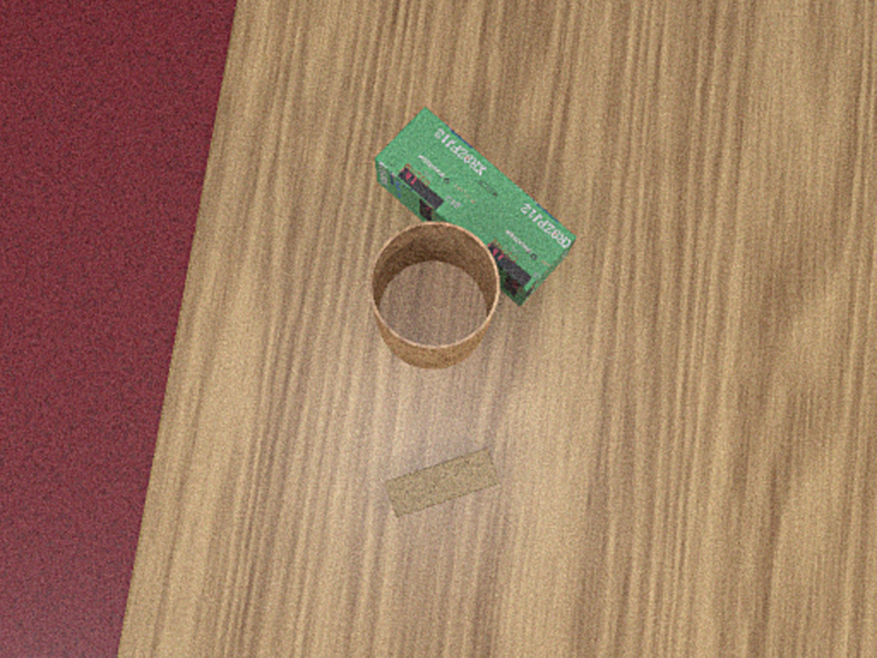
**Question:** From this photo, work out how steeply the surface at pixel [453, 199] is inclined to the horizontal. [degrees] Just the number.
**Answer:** 0

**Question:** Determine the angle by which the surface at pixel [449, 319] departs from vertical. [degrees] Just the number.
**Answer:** 90

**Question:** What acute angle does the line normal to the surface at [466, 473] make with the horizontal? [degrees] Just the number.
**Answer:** 90

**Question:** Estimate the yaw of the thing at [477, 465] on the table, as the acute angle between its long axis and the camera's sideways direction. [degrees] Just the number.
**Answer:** 18

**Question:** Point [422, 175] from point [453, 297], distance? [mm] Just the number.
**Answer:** 76

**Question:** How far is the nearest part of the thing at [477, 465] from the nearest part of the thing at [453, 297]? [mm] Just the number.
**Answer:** 53

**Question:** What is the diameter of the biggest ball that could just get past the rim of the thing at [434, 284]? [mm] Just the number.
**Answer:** 66

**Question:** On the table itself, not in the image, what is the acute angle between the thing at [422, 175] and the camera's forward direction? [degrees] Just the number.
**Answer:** 53

